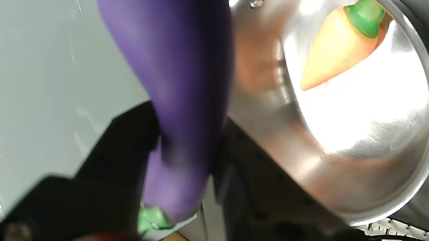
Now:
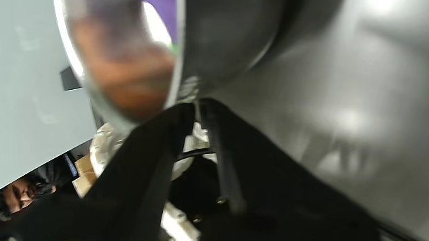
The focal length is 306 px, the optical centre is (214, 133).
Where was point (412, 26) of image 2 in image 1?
out of view
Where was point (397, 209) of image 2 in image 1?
out of view
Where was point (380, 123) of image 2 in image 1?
out of view
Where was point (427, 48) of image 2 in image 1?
out of view
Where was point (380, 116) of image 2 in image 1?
out of view
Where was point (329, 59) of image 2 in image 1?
out of view
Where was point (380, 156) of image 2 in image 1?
out of view
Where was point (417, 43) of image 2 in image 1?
out of view
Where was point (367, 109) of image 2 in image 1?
out of view
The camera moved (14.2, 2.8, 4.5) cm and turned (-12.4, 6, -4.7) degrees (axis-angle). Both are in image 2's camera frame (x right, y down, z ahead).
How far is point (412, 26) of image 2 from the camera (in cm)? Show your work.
Match in image 1: out of view, so can't triangulate
Depth: about 12.4 cm
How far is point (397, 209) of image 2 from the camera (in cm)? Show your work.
Match in image 1: out of view, so can't triangulate
Depth: about 17.8 cm
